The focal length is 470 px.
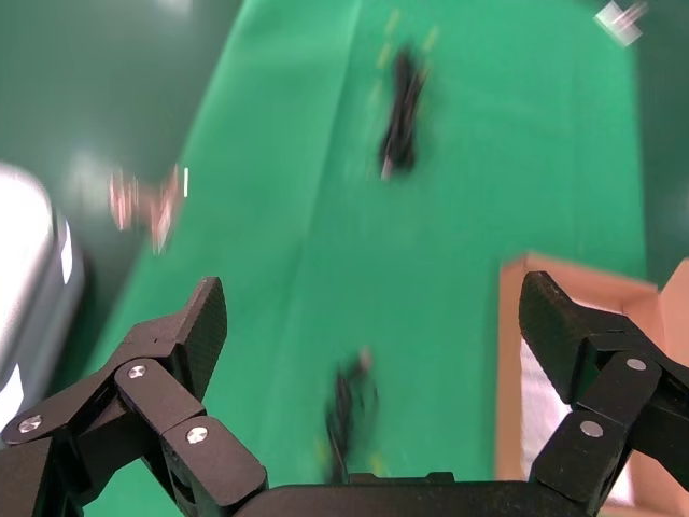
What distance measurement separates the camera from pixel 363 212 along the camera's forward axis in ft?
1.71

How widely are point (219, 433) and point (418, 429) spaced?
41.3 cm

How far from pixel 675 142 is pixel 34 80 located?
85.5 centimetres

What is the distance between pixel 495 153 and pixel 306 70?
0.850ft

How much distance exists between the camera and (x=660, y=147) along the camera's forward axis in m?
0.70

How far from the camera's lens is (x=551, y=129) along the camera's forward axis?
64.6 centimetres

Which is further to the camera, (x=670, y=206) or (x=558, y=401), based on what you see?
(x=670, y=206)

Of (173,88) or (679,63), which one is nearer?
(173,88)

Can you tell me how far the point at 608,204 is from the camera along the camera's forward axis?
2.068 feet

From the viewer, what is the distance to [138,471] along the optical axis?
0.39m

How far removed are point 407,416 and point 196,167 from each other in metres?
0.33

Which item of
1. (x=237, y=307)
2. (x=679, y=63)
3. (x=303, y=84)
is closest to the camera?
(x=237, y=307)

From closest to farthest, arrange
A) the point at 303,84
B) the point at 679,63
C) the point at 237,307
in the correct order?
1. the point at 237,307
2. the point at 303,84
3. the point at 679,63

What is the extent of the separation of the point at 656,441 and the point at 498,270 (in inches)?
18.20

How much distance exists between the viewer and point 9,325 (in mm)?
371

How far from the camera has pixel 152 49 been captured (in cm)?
52.3

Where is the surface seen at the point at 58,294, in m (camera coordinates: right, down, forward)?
(-0.251, 0.032, 0.408)

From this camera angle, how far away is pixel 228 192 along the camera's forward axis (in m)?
0.49

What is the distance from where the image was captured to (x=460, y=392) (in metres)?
0.48

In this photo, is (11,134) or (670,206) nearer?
(11,134)

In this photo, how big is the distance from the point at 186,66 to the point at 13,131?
187mm

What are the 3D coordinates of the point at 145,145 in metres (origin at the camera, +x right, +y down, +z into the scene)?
(-0.205, -0.116, 0.482)

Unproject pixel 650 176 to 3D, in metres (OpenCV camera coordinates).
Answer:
(0.440, -0.118, 0.674)
